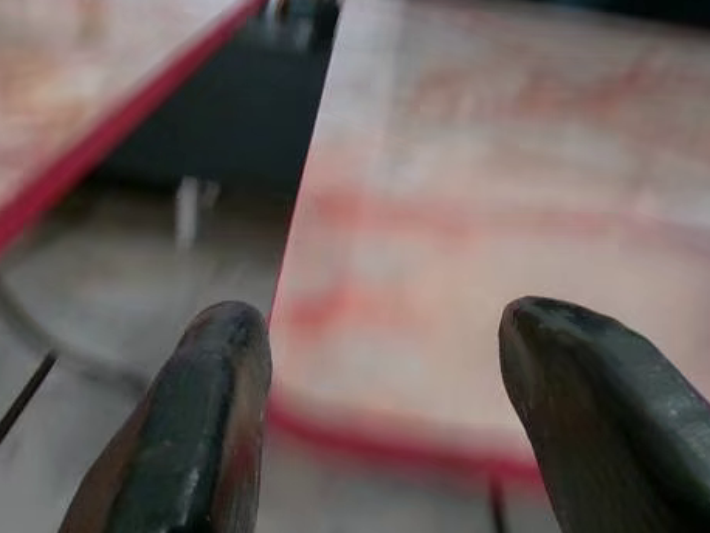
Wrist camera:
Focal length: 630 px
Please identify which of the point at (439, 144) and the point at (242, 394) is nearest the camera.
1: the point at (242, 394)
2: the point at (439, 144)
1
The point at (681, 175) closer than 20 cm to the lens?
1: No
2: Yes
1
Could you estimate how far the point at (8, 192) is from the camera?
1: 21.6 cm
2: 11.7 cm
1
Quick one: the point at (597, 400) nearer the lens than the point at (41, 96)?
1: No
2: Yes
2
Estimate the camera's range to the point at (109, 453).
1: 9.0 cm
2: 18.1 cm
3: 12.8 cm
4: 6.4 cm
4
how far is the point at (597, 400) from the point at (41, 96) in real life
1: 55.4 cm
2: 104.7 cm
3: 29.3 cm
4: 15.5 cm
3
